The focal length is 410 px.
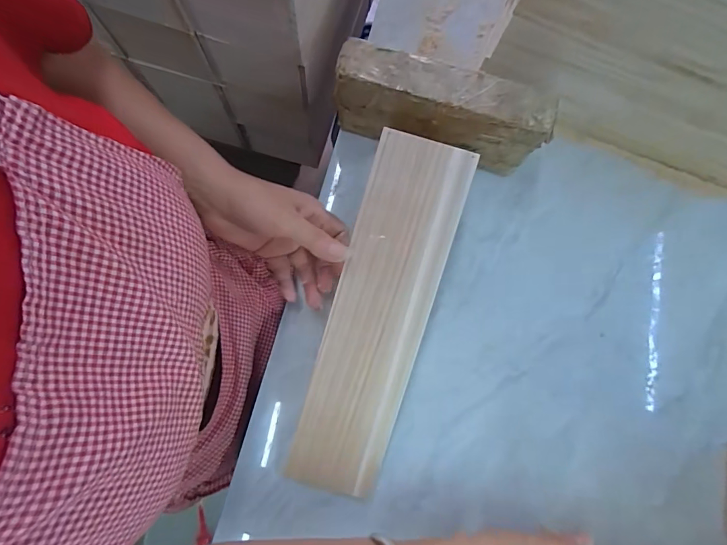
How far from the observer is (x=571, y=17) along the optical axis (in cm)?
36.7

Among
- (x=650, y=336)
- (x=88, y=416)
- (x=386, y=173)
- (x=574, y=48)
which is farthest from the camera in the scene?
(x=650, y=336)

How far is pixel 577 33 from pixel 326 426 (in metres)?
0.441

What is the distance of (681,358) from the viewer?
0.445 meters

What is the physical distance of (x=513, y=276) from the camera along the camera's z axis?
45.4 cm

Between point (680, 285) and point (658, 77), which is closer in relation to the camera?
point (658, 77)

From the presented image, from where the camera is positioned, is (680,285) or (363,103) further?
(680,285)

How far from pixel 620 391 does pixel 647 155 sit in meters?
0.270

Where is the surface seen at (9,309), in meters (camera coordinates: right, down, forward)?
(-0.146, 0.015, 0.167)

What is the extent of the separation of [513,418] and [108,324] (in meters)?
0.377

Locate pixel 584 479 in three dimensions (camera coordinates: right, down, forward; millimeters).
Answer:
(221, 207, 407)

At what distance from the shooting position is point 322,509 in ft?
1.303

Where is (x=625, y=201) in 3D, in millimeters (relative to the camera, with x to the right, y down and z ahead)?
(306, -83, 475)

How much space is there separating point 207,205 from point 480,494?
1.233 feet

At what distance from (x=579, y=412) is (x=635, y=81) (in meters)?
0.336

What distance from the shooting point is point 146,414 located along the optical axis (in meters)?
0.216

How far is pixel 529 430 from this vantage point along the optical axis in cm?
41.8

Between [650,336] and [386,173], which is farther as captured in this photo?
[650,336]

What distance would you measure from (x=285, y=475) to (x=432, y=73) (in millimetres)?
410

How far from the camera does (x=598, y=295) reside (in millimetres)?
454

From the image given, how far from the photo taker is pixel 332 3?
47.8 centimetres

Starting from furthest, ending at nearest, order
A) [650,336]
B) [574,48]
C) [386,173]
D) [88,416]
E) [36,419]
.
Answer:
[650,336] → [574,48] → [386,173] → [88,416] → [36,419]

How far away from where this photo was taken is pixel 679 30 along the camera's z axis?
0.339 meters
